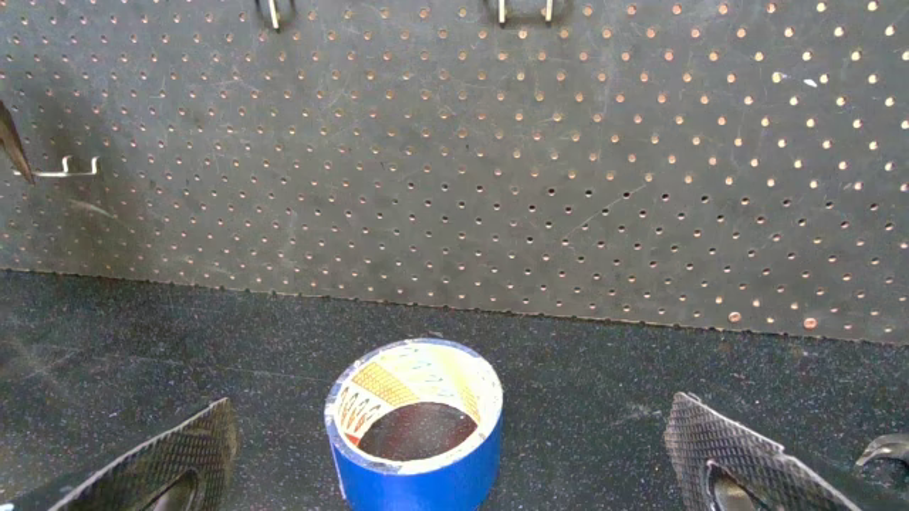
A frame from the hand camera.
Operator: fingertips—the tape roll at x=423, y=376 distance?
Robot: 18.2 centimeters away.
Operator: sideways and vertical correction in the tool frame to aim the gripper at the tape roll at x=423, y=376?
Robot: Go 2.0 centimeters to the left and 11.8 centimeters down.
